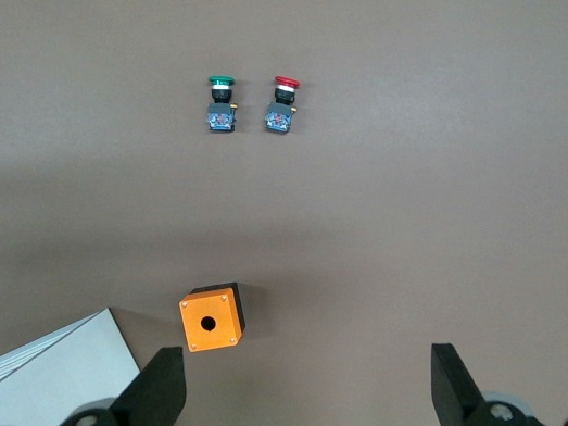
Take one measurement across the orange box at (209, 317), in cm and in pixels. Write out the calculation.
Actual size ≈ 8.7 cm
Opposite edges: (183, 322), (243, 312)
Size in pixels = √((243 − 183)² + (322 − 312)²) = 61 px
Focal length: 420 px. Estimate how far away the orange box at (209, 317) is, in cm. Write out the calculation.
Distance from the camera = focal length × actual size ÷ size in pixels = 420 × 8.7 ÷ 61 = 59.9 cm
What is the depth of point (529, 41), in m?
0.630
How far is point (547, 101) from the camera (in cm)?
63.9
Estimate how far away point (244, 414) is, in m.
0.689
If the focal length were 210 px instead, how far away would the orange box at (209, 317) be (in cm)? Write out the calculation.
Distance from the camera = focal length × actual size ÷ size in pixels = 210 × 8.7 ÷ 61 = 30.0 cm
